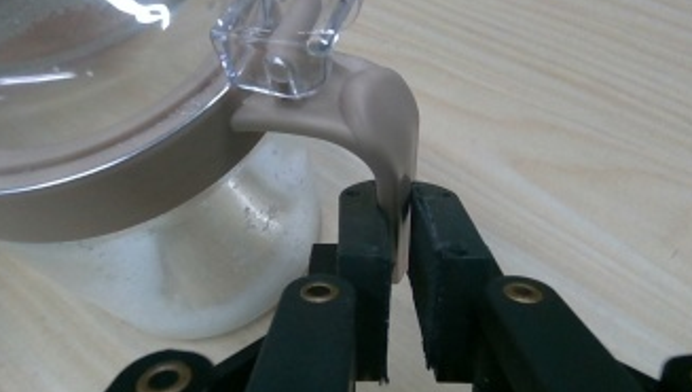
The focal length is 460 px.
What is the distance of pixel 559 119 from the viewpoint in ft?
0.602

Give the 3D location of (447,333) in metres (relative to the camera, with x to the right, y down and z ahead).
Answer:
(0.017, 0.022, 0.075)

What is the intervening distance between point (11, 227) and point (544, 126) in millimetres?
176

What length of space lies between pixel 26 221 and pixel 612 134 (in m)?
0.193

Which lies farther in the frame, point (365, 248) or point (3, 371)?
point (3, 371)

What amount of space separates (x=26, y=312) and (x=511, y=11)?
233mm

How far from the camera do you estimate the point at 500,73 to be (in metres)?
0.197

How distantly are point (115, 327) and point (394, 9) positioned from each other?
0.180m

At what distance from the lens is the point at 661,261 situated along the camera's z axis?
0.152 metres

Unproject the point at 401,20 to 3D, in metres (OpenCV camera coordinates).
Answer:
(0.026, -0.084, 0.217)

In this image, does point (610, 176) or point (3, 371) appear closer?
point (3, 371)

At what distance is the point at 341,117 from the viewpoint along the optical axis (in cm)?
8.2

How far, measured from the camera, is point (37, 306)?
0.154 metres

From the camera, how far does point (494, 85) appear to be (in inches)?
7.63

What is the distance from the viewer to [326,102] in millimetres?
82

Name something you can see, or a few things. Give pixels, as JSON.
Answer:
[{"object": "jar", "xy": [66, 96]}, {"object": "tan latch strap", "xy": [388, 138]}]

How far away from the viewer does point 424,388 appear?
0.447 ft
